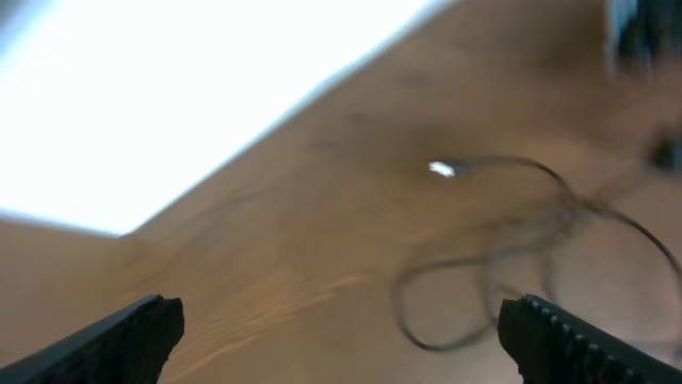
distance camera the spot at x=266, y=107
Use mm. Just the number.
648

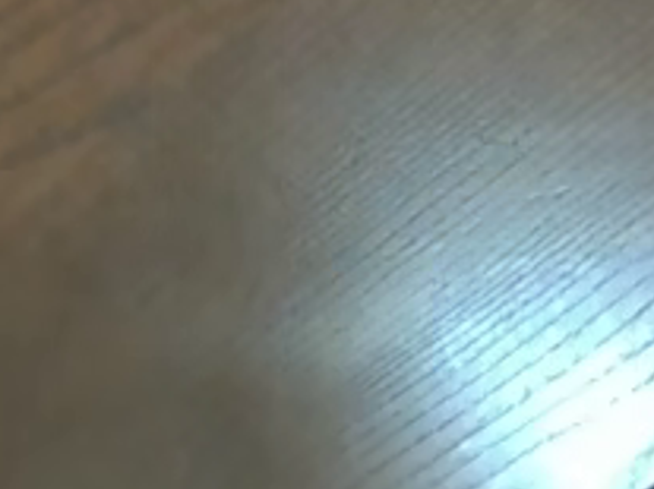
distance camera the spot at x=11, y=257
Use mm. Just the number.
330

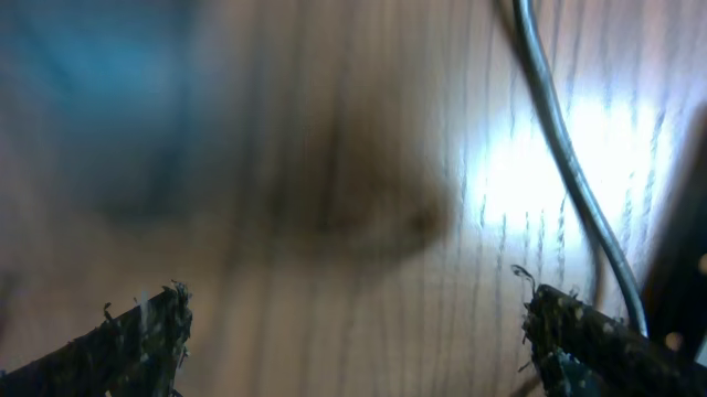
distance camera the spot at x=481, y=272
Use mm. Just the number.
135

